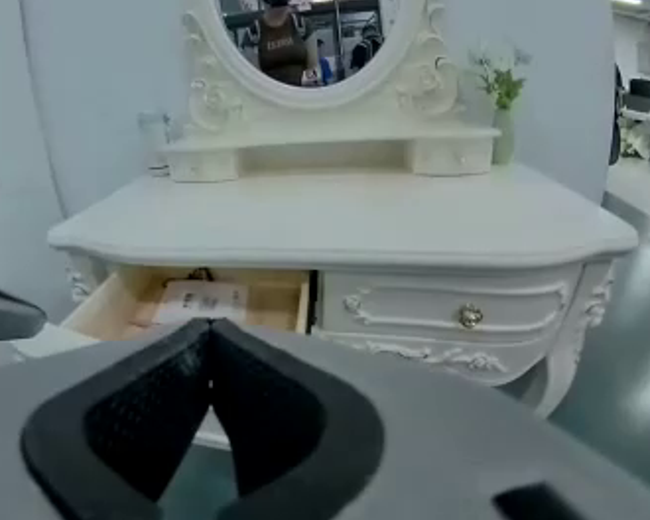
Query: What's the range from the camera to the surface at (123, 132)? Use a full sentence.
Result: The z-distance from the camera to the surface at (123, 132) is 681 mm.
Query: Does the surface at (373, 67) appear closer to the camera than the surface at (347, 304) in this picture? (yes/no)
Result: No
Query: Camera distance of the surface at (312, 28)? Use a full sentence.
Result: The surface at (312, 28) lies at roughly 586 mm from the camera.
